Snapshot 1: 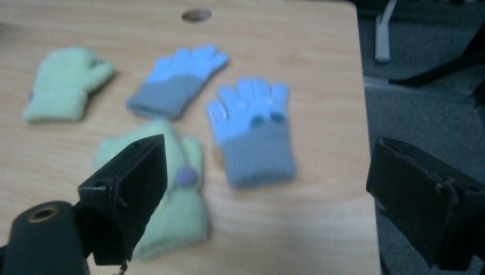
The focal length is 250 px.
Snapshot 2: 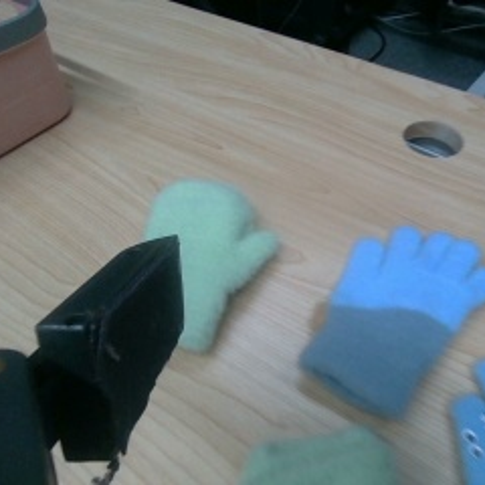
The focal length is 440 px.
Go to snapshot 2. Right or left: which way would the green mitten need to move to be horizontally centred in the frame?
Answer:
left
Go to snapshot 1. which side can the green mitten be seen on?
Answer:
left
